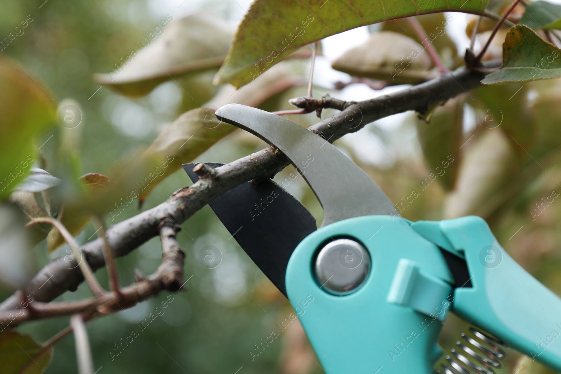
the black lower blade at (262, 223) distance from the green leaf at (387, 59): 75 mm
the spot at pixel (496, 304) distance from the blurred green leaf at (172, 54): 133 mm
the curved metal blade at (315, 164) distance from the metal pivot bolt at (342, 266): 22 mm
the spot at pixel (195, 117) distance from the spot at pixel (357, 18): 46 mm
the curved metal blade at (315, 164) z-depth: 106 mm
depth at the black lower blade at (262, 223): 113 mm
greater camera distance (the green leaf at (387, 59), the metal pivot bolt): the green leaf
